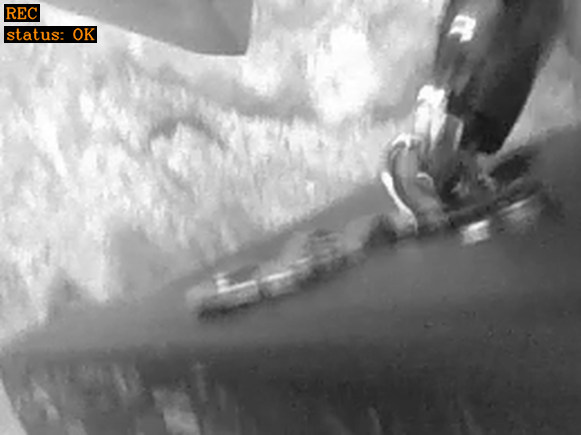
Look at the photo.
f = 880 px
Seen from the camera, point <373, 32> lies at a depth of 6 in.
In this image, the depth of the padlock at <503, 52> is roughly 3 in.
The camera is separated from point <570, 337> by 2 in.
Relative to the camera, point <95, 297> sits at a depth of 14 in.
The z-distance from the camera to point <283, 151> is 8 in.
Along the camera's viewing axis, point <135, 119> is 10 in out.
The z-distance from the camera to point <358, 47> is 6 in.
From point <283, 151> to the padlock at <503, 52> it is 5 in.
